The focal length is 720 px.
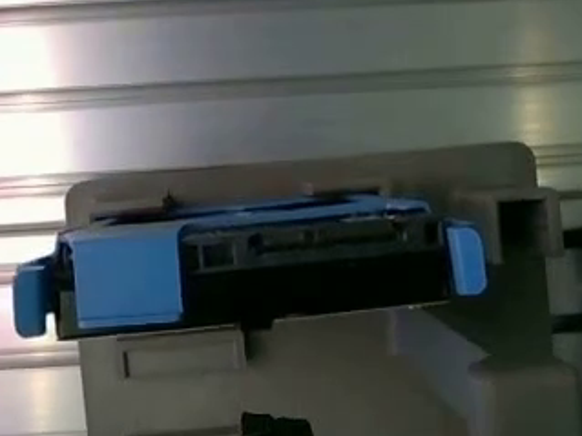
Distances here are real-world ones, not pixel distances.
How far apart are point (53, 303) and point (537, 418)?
0.432ft

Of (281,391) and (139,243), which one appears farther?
(281,391)

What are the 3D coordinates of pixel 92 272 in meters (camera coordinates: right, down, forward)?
(-0.049, 0.013, 0.175)

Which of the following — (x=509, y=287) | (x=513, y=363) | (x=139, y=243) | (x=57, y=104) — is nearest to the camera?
(x=139, y=243)

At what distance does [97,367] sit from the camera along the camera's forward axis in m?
0.33

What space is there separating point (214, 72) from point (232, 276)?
0.17m

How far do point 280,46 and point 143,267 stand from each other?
18.2 cm

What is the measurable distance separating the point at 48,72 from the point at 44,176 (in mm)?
48

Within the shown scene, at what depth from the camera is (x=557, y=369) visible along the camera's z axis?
206 millimetres

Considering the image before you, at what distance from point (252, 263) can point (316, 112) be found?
0.542 ft

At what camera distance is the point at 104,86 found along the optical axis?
0.33 metres

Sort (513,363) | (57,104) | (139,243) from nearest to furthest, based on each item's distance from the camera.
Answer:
(139,243) → (513,363) → (57,104)

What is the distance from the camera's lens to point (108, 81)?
0.32 metres

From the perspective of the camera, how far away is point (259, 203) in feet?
1.05

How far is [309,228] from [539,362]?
0.252ft

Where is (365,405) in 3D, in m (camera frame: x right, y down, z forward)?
(0.033, 0.085, 0.341)

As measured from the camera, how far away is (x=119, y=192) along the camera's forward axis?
1.061 feet

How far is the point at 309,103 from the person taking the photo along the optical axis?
335mm

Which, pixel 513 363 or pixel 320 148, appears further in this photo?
pixel 320 148

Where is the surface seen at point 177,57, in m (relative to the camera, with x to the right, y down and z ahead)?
(-0.052, -0.074, 0.327)

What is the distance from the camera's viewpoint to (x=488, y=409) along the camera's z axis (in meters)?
0.20

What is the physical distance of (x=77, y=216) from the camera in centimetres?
32.2
